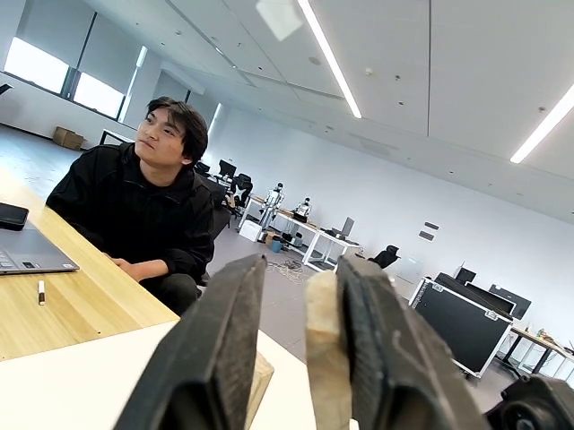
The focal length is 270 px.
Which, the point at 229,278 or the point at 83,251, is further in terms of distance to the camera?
the point at 83,251

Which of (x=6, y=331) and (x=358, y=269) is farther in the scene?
(x=6, y=331)

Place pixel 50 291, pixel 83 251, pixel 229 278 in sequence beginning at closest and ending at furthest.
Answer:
1. pixel 229 278
2. pixel 50 291
3. pixel 83 251

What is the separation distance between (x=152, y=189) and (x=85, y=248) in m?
0.29

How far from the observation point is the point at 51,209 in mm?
906

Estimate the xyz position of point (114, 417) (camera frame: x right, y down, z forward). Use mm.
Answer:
(-242, 242, 360)

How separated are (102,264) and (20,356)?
35.7 cm

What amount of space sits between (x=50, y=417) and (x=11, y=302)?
0.891 ft

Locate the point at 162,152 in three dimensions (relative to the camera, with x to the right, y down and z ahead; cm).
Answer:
(-43.5, -27.3, 89.2)

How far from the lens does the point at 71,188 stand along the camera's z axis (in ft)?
3.00

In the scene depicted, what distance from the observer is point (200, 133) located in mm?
931

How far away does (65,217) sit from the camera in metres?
0.91

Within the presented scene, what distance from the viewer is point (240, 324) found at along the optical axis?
2.63 inches

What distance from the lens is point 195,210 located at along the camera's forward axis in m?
1.00

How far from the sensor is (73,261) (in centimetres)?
65.6

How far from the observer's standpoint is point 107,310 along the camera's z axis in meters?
0.56

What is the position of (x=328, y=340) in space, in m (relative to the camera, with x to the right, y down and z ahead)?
(0.009, 0.028, 0.073)

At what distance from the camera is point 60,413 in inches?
13.10

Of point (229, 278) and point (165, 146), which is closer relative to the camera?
point (229, 278)

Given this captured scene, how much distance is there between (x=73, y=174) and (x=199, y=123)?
46.3 cm

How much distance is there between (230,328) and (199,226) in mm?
1022

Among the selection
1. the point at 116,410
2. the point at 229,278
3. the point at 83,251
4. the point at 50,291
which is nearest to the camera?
the point at 229,278

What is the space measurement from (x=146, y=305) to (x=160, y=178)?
0.49m
